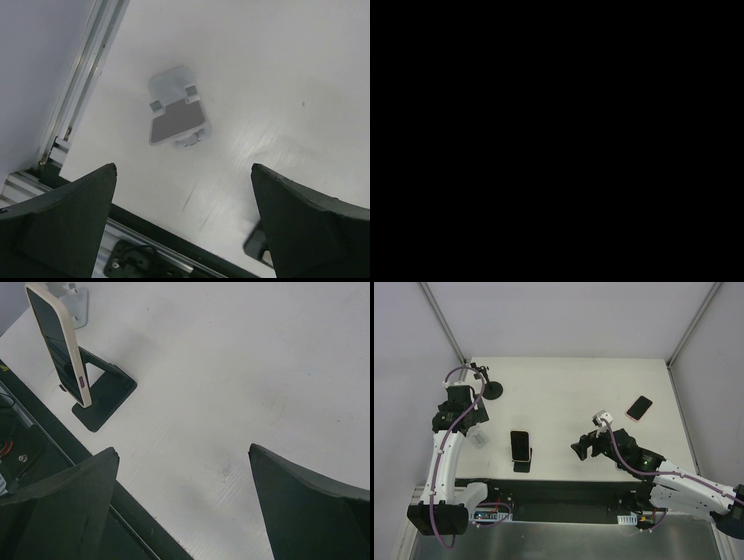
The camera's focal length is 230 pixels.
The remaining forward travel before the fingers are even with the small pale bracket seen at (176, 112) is 0.119 meters.
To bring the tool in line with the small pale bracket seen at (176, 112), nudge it left.
